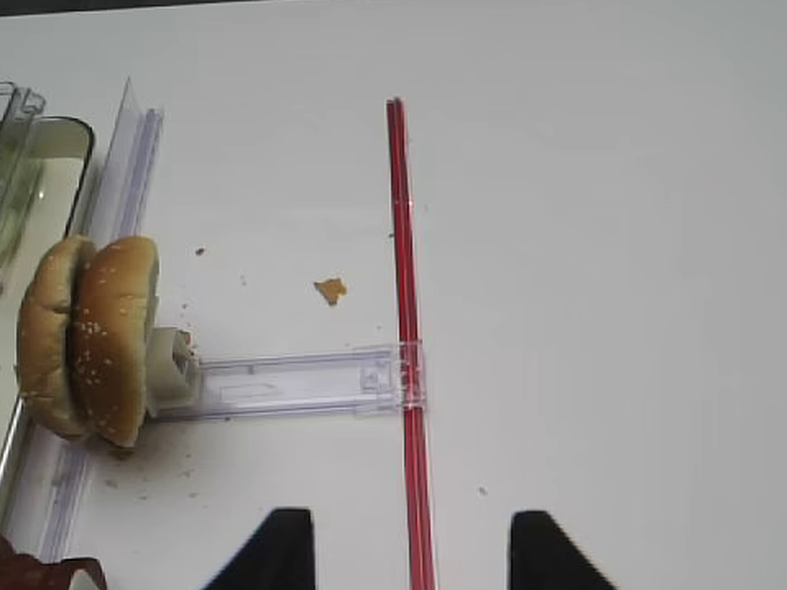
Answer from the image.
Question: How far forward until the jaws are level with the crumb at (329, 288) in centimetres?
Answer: 31.5

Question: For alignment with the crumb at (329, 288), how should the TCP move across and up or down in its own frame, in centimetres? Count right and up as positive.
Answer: -4.4, -6.2

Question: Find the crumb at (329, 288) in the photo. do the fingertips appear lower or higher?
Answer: Lower.

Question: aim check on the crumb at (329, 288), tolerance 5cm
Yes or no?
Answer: No.

